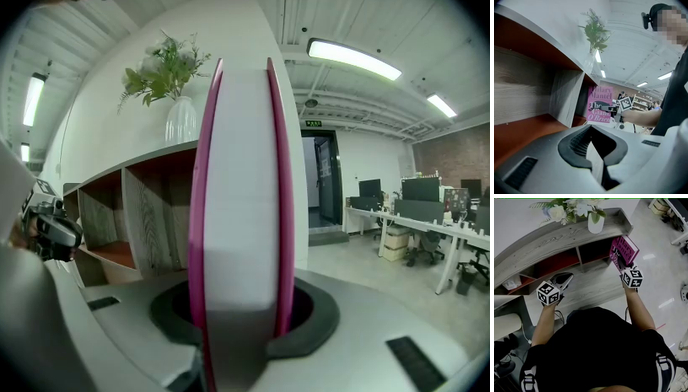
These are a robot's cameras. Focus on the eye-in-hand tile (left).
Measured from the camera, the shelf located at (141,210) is 8.4 inches away.
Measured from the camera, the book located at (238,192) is 2.4 inches away.
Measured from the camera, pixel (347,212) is 94.3 inches away.
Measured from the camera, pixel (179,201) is 12.1 inches away.
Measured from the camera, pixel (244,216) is 2.3 inches away.
